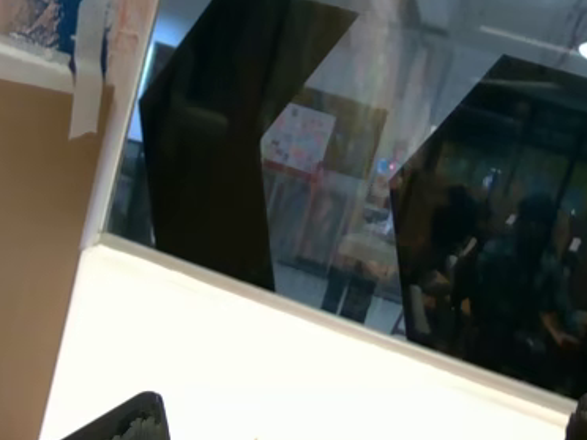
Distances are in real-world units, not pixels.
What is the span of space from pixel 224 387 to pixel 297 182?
1.059 ft

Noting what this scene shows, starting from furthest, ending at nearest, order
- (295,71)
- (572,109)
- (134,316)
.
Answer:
(134,316)
(295,71)
(572,109)

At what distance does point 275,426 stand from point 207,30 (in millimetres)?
591

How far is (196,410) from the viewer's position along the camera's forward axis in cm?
79.0

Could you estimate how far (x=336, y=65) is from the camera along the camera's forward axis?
2.400ft

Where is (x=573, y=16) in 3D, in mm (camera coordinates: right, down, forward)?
(366, -268, 634)

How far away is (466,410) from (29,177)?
644 millimetres

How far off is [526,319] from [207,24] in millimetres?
626

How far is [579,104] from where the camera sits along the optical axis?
2.093ft

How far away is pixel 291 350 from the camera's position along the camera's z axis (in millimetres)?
739

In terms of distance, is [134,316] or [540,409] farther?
[134,316]

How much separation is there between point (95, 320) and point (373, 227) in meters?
0.453

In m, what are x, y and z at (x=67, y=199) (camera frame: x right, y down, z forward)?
(-0.310, -0.027, 0.761)

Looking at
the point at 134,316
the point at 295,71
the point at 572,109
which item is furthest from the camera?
the point at 134,316

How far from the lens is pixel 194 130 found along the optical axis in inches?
31.55

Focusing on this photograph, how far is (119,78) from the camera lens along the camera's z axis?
785 mm

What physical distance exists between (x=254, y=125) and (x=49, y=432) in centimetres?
59.6

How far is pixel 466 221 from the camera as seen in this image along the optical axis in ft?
2.264

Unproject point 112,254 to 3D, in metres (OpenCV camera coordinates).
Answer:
(-0.270, 0.054, 0.819)

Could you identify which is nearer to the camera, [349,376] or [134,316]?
[349,376]

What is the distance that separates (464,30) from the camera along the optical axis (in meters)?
0.676

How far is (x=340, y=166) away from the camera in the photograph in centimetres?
73.9

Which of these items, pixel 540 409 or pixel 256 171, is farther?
pixel 256 171
